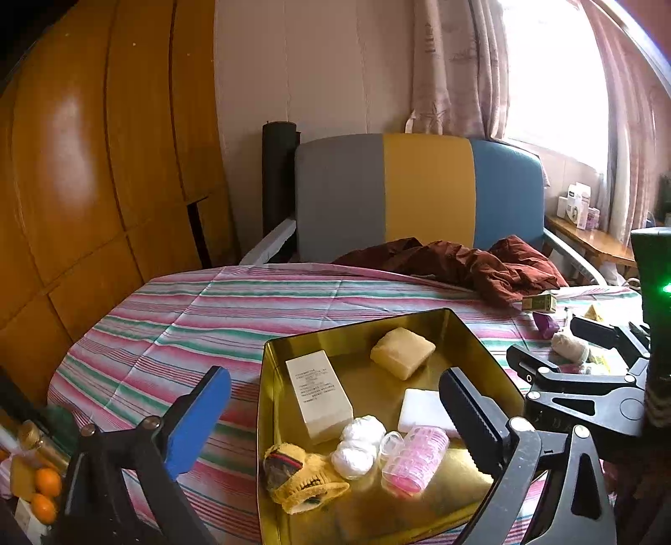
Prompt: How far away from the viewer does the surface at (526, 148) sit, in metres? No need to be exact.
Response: 0.87 metres

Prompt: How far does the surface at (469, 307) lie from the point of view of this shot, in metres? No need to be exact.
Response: 0.45 metres

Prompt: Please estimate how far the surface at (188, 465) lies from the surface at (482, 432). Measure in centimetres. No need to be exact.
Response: 10 centimetres

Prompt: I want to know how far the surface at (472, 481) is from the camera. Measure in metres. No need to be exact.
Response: 0.19 metres

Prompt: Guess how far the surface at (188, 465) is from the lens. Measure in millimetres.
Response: 65 millimetres

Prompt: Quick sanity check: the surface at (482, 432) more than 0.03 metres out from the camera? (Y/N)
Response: Y

